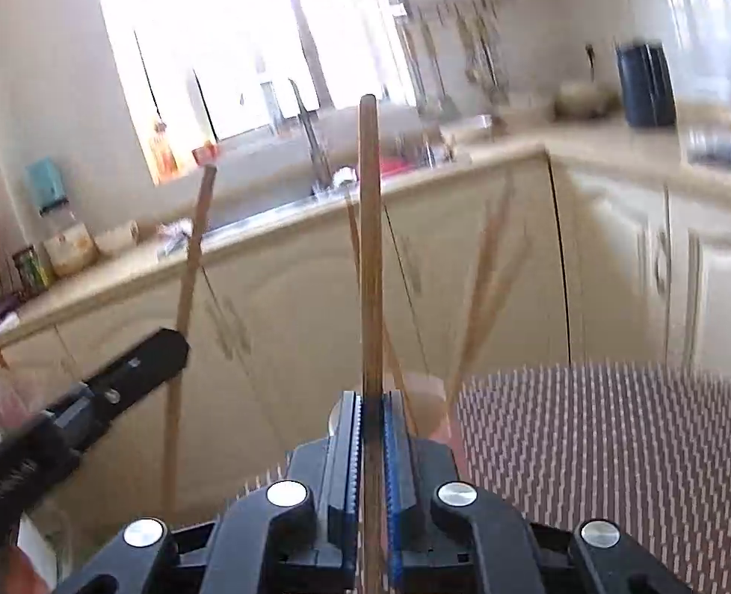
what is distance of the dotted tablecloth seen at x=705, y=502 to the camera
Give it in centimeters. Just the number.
24.4
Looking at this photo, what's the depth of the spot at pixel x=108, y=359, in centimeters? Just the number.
101.6
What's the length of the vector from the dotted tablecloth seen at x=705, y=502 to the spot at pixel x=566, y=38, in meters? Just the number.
1.806
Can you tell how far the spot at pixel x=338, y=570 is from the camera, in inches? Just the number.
2.6
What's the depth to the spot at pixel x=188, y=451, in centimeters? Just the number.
114.4
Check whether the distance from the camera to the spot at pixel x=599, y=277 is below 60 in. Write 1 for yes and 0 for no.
1
